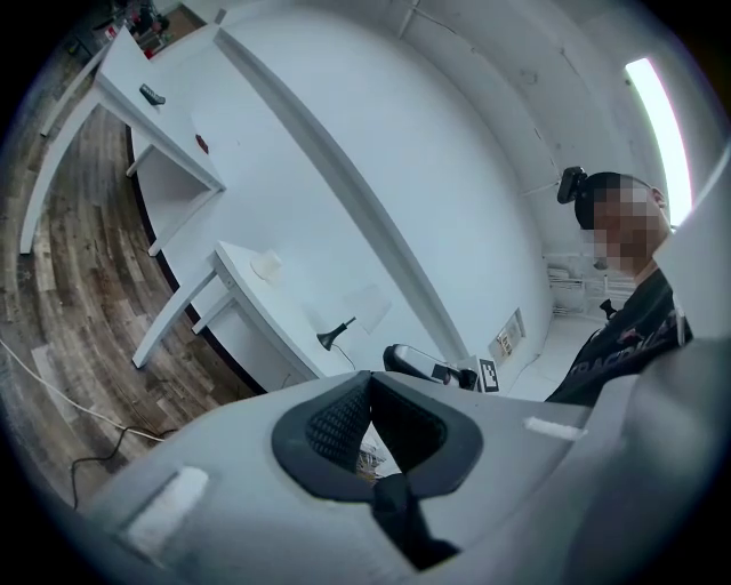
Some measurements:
what depth is point (x=334, y=283) at
1. 84 inches 2. 43 inches 3. 166 inches 4. 326 inches

2

What's the spatial distance between point (x=358, y=169) and point (x=399, y=305)?
1. 17 inches 2. 36 inches 3. 8 inches 4. 77 inches

2

For this photo, is point (x=516, y=282) or point (x=299, y=221) closer to the camera?
1. point (x=299, y=221) 2. point (x=516, y=282)

1

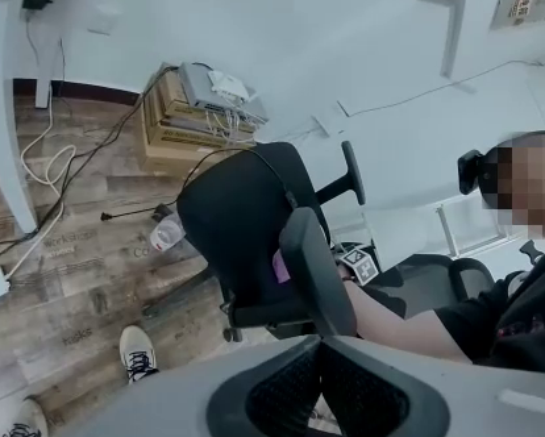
what depth is point (x=470, y=229) at
1. 23 inches 2. 14 inches 3. 38 inches

3

What's the spatial distance between point (x=470, y=229) and point (x=159, y=175)?
1. 74 inches 2. 169 inches 3. 254 inches 4. 112 inches

1

For this photo, is point (x=279, y=205) or point (x=144, y=294) closer to the camera?
1. point (x=279, y=205) 2. point (x=144, y=294)

1

